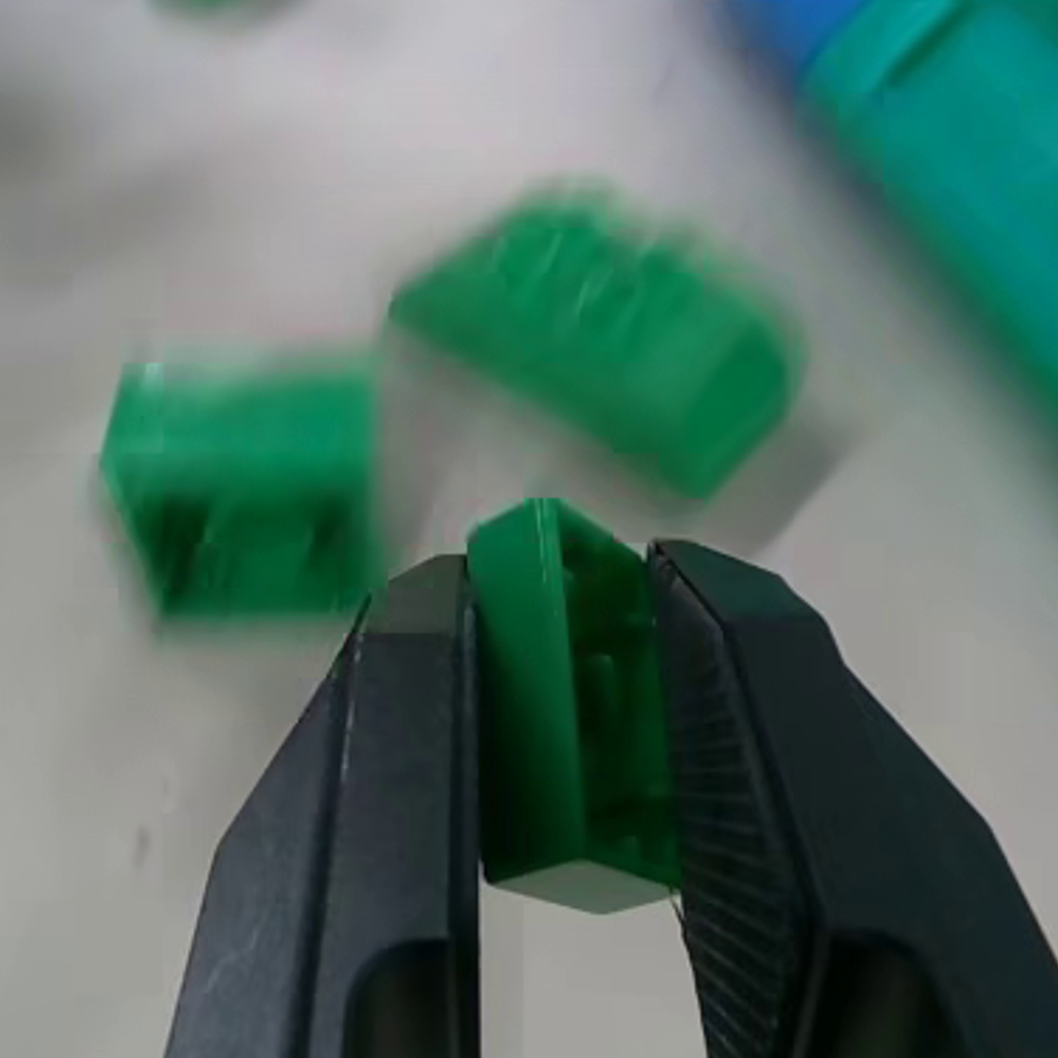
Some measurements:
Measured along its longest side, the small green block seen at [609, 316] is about 6 centimetres.
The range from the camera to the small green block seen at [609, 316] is 17 centimetres.
